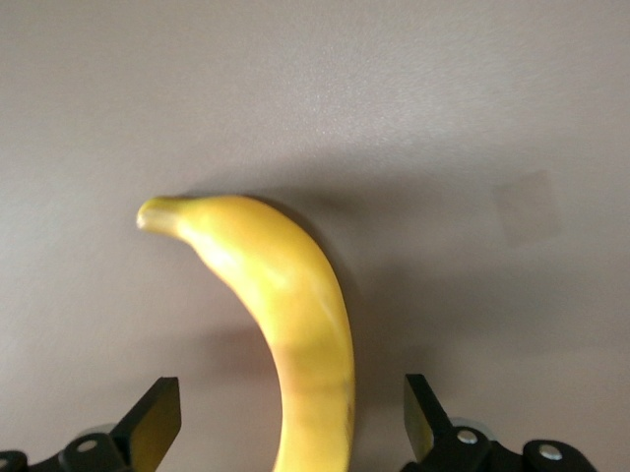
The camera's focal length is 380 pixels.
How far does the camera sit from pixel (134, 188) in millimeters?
178
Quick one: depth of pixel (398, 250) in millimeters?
170
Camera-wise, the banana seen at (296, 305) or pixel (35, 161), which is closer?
banana seen at (296, 305)
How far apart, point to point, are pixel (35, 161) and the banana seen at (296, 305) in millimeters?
144
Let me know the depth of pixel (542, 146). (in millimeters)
155
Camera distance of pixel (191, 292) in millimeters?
187
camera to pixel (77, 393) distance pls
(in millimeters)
208
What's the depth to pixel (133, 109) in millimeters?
170
